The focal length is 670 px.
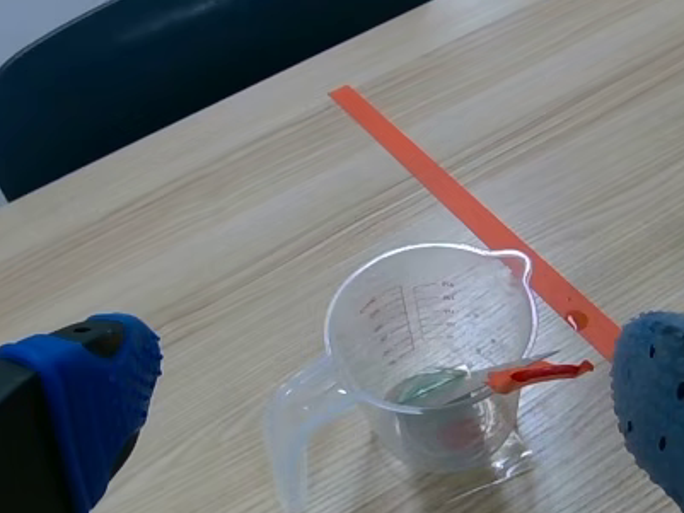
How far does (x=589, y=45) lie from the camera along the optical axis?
1.845 ft

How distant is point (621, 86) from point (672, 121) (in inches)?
2.17

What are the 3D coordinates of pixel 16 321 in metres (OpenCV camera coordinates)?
(-0.232, 0.046, 0.470)

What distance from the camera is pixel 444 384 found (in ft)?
1.197

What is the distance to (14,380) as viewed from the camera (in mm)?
87

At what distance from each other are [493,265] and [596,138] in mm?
224

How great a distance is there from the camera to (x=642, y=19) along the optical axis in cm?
57.2

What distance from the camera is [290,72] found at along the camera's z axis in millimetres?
621

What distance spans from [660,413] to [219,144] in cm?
50.6

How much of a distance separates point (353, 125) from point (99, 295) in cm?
23.7

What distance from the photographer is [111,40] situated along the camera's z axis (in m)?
0.609

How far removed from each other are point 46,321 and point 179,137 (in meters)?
0.202

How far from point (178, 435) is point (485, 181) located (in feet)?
0.876

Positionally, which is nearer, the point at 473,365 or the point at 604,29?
the point at 473,365

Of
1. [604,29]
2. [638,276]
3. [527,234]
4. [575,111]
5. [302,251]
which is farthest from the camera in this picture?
[604,29]

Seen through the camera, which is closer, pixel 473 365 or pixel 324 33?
pixel 473 365

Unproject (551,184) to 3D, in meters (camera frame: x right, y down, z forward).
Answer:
(0.142, -0.048, 0.461)

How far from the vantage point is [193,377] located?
40.6 centimetres

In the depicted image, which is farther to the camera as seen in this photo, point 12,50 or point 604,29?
point 12,50

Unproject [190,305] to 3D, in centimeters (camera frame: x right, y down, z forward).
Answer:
(-10.2, 3.4, 44.8)

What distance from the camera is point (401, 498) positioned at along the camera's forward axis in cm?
32.8

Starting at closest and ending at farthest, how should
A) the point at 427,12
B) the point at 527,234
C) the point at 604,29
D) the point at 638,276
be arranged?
the point at 638,276
the point at 527,234
the point at 604,29
the point at 427,12

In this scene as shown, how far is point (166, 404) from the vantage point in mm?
396
